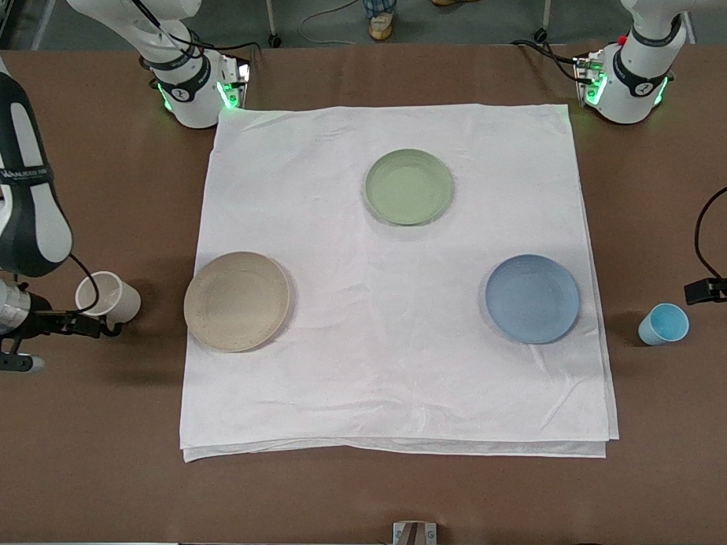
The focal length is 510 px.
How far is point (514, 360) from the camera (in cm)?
106.4
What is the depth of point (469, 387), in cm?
104.9
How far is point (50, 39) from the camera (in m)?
2.482
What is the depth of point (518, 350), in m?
1.072
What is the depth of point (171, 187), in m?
1.238
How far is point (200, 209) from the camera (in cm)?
120.9
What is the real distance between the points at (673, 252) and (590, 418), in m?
0.437
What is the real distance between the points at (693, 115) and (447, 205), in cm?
68.3
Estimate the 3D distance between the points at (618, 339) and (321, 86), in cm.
96.4
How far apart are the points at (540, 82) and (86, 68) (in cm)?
121.6
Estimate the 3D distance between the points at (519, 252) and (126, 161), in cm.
99.0
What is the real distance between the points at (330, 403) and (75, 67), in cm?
115.7
